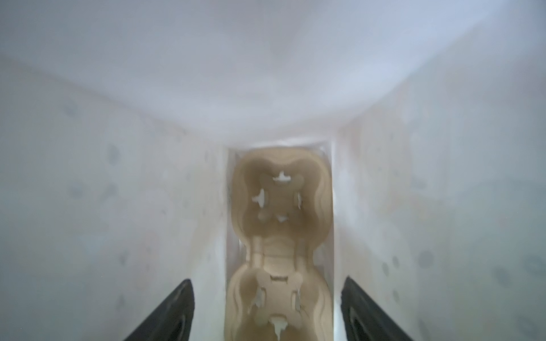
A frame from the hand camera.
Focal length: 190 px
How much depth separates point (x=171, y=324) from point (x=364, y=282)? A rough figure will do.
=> ~9 cm.
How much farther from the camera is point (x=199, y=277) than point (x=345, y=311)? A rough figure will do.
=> ~10 cm.
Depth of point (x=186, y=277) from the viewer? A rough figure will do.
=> ~17 cm.
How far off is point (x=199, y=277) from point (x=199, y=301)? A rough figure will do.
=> ~2 cm.
